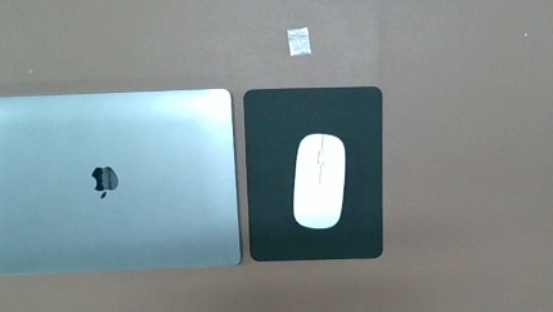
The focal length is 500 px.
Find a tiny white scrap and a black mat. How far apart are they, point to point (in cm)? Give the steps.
Tiny white scrap: pixel (299, 40), depth ~ 57.2 cm
Black mat: pixel (358, 119), depth ~ 58.7 cm
Difference across the image ~ 11.2 cm
Depth difference = 58.7 - 57.2 = 1.5 cm
Total distance = sqrt(difference across the image**2 + depth difference**2) = sqrt(11.2**2 + 1.5**2) = 11.3 cm
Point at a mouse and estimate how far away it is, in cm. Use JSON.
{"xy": [319, 181], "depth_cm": 59.6}
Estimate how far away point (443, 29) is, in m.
0.573
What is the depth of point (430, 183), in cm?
60.2
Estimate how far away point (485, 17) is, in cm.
57.2
